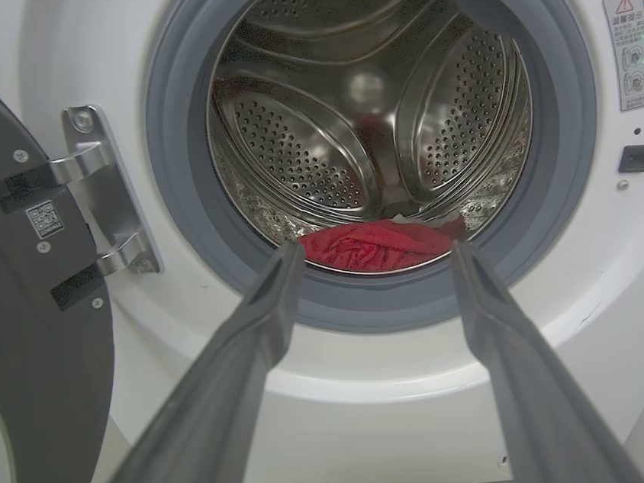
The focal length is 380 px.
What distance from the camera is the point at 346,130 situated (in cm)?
66.0

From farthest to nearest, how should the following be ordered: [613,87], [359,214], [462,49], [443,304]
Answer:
[359,214] → [462,49] → [443,304] → [613,87]

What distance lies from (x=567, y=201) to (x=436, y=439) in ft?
1.061

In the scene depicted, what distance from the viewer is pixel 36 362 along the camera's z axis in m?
0.271

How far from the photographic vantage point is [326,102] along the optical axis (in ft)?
2.096

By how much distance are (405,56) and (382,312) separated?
17.37 inches

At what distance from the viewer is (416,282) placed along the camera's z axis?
0.399 metres

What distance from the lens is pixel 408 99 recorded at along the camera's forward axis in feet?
2.056

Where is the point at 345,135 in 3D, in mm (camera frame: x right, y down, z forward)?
(41, -189, 666)

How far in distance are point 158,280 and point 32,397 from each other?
124 millimetres

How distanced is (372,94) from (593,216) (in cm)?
43.6

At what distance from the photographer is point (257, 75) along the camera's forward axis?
2.076ft

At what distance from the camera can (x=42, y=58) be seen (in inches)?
10.50

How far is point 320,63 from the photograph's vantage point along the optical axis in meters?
0.604

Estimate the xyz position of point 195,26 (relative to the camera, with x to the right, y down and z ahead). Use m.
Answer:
(-0.081, -0.139, 0.251)

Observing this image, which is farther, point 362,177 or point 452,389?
point 362,177

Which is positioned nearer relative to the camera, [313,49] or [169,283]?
[169,283]
